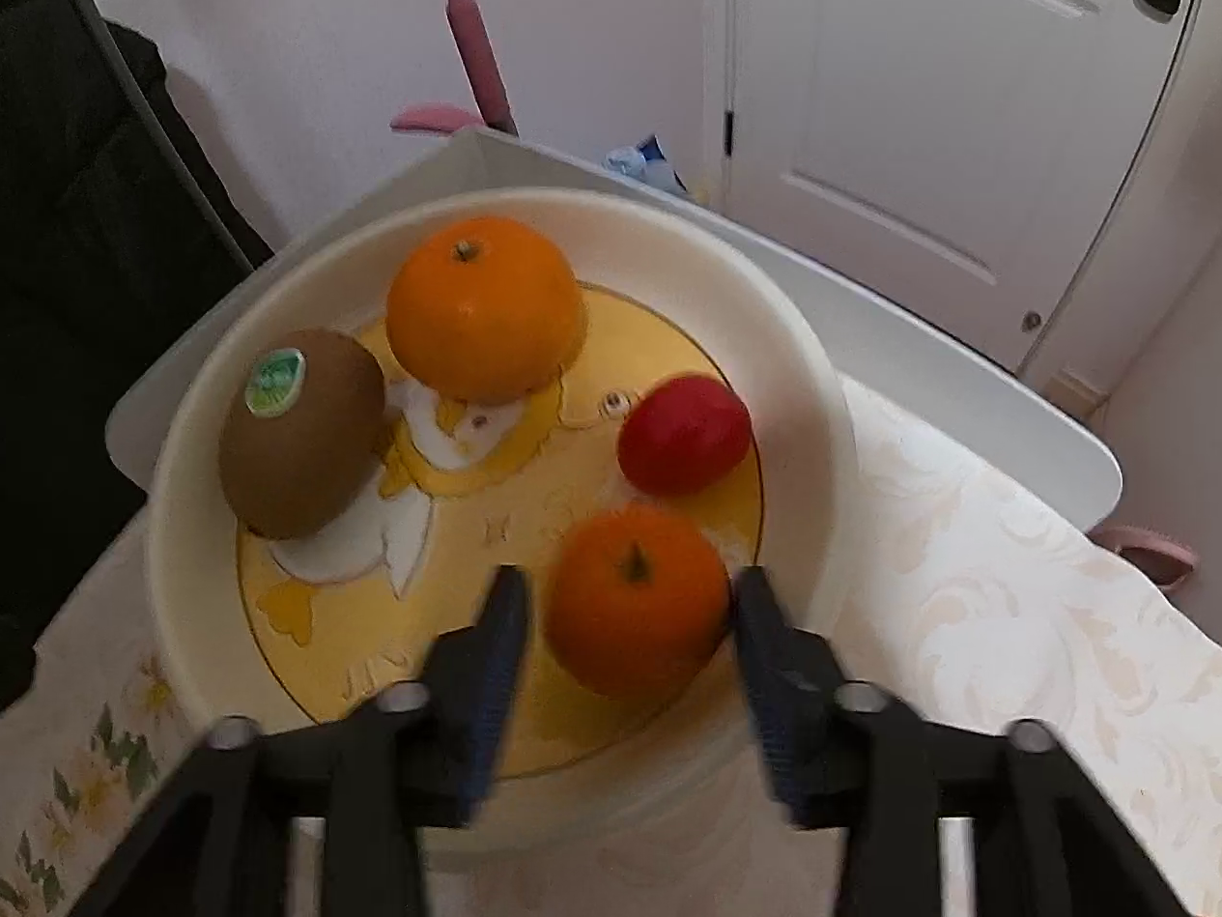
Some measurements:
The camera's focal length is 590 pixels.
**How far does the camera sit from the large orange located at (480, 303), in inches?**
approximately 5.9 inches

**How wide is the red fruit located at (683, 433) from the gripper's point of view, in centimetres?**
approximately 3.4 centimetres

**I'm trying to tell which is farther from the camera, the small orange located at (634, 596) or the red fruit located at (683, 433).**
the red fruit

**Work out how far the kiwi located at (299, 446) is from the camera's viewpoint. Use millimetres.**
approximately 139 millimetres

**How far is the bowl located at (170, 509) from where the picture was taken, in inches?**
approximately 5.3 inches

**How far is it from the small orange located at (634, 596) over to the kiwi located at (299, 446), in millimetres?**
approximately 96 millimetres

